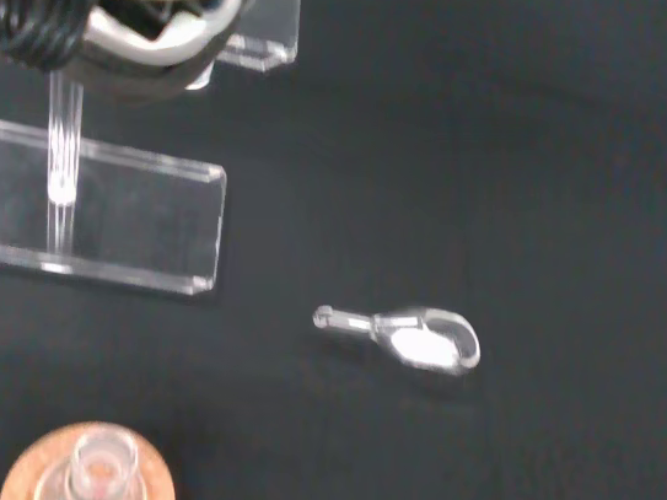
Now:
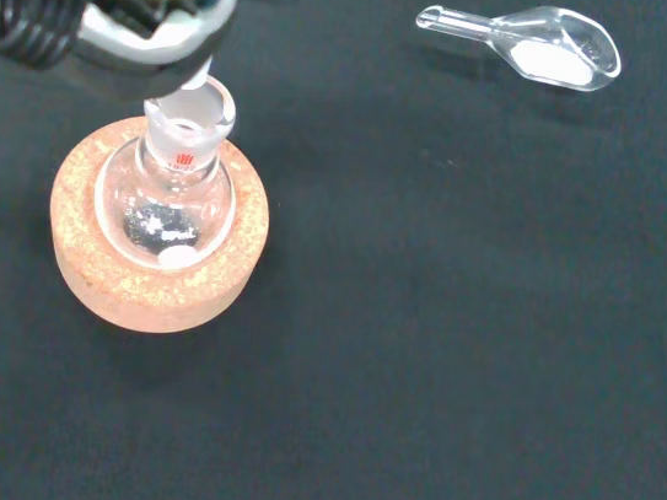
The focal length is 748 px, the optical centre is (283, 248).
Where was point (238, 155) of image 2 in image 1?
[154, 454]
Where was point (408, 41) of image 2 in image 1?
[307, 332]
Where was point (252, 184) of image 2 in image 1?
[163, 481]
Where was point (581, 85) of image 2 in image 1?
[450, 368]
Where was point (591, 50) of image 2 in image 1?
[454, 339]
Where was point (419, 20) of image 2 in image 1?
[314, 318]
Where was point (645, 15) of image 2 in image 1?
[506, 301]
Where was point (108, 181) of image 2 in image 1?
[44, 491]
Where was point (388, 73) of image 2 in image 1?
[289, 361]
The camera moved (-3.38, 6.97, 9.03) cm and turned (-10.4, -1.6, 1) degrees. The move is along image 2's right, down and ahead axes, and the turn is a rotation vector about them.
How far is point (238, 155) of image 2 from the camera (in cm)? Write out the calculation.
Match in image 1: (154, 454)
Lens distortion: small
With the camera's turn undone = (154, 454) rotated by (10.4, 1.6, -1) degrees = (182, 315)
Disparity in y = 315 - 155 = 160 px
Pixels from centre = 315 - 248 = 67 px
Depth = (focal length * move down - pixels from centre * move ahead) / disparity = (748 * 6.97 - 67 * 9.03) / 160 = (5213.56 - 605.01) / 160 = 4608.55 / 160 = 28.8 cm
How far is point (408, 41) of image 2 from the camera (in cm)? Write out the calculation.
Match in image 1: (307, 332)
Lens distortion: small
With the camera's turn undone = (307, 332) rotated by (10.4, 1.6, -1) degrees = (328, 195)
Disparity in y = 195 - 41 = 154 px
Pixels from centre = 195 - 248 = -53 px
Depth = (focal length * move down - pixels from centre * move ahead) / disparity = (748 * 6.97 - (-53) * 9.03) / 154 = (5213.56 - (-478.59)) / 154 = 5692.15 / 154 = 37.0 cm
